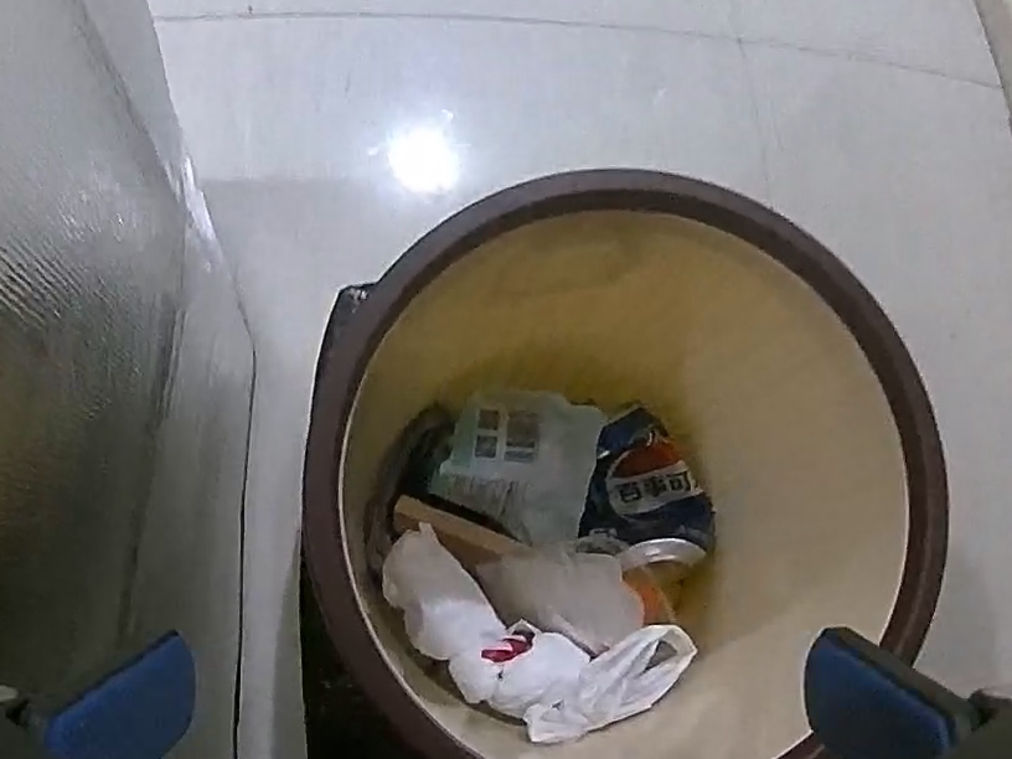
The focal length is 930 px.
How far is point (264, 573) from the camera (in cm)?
77.2
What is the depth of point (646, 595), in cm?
49.5
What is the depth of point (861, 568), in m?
0.375
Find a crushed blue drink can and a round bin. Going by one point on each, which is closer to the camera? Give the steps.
Crushed blue drink can: at (649, 494), depth ≈ 52.6 cm
Round bin: at (670, 293), depth ≈ 41.7 cm
Compare the depths: 41.7 < 52.6
Closer to the camera: round bin
